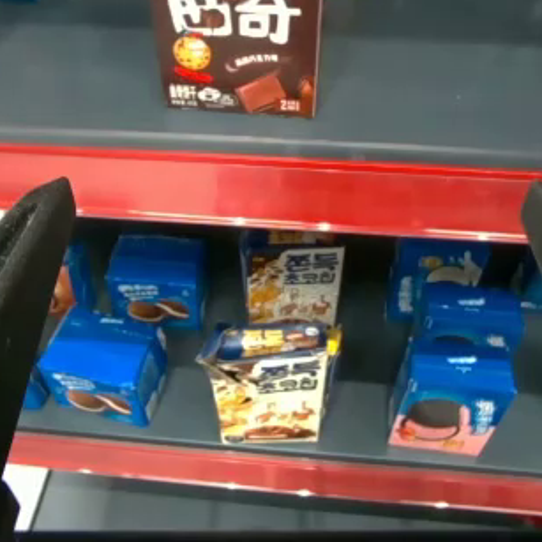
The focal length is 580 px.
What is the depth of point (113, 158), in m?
0.32
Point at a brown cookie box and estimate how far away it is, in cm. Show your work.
Location: (230, 9)
Opposite edges: (154, 12), (320, 12)
Apparent span = 320 - 154 = 166 px
True span ≈ 8.7 cm
Distance from the camera = focal length × true span / apparent span = 580 × 8.7 / 166 = 30.4 cm
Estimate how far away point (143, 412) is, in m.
0.60
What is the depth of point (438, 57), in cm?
38.1
